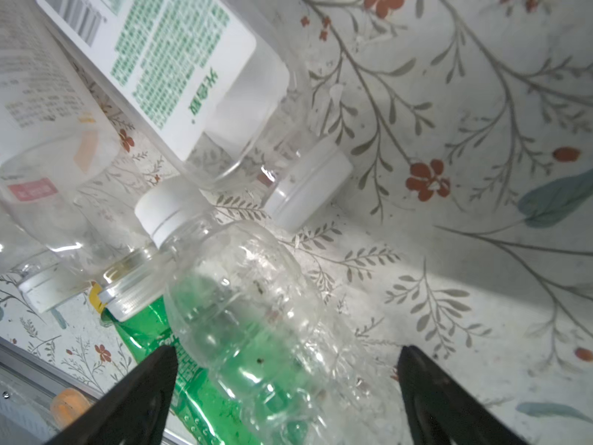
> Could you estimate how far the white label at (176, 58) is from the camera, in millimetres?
Around 92 millimetres.
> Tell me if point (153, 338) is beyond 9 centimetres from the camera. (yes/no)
yes
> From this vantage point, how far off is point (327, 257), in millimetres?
Estimated at 141 millimetres.
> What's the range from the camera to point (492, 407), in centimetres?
It's 13.9 centimetres away.
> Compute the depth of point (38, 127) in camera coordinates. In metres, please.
That's 0.105 metres.
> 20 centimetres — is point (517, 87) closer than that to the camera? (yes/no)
yes
